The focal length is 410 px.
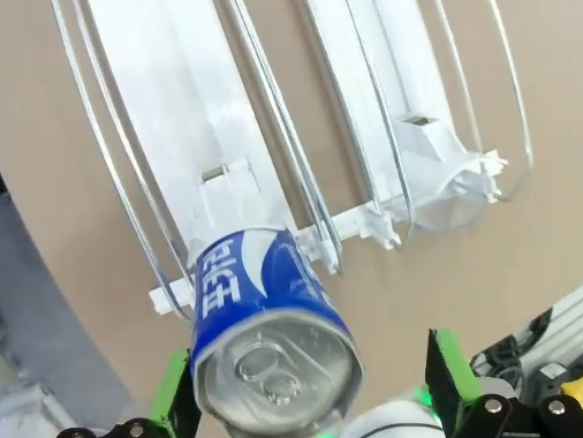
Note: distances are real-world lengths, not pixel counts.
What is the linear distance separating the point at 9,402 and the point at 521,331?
1655 millimetres

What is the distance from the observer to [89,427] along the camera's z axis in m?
1.302

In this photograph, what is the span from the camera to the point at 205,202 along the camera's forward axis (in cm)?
22.5

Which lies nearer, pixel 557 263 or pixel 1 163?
pixel 1 163

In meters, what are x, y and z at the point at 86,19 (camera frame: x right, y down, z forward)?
(-0.117, -0.115, 0.200)

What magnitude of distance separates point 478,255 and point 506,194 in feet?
0.164

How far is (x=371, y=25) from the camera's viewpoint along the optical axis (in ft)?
0.739

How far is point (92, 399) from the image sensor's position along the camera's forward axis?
1274mm

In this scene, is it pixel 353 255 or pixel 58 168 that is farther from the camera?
pixel 353 255

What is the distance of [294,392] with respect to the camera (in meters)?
0.121

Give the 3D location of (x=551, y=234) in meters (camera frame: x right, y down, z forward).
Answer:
(0.213, 0.011, 0.297)

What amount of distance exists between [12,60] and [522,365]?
674 mm

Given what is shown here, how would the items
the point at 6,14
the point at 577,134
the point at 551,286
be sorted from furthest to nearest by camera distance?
the point at 551,286
the point at 577,134
the point at 6,14

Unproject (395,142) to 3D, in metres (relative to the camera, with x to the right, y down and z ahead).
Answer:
(0.062, -0.046, 0.242)

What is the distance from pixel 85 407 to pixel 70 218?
4.568 feet

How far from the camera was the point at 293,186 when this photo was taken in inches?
9.71

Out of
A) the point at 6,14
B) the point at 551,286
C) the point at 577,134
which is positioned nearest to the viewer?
the point at 6,14

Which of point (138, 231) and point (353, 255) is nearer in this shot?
point (138, 231)

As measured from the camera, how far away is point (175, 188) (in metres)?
0.232

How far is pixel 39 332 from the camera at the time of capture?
1.183 meters

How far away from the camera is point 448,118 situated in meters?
0.248

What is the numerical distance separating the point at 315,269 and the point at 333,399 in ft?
0.478

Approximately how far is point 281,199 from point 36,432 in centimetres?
147.9
